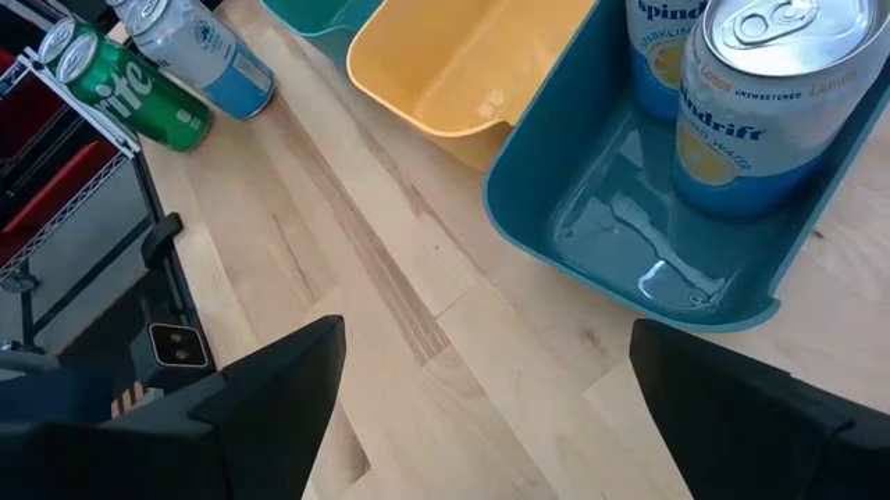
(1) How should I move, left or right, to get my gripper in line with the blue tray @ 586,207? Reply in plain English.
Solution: Pretty sure it's right.
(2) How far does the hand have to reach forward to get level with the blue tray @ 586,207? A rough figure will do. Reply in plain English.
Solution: Approx. 0.19 meters.
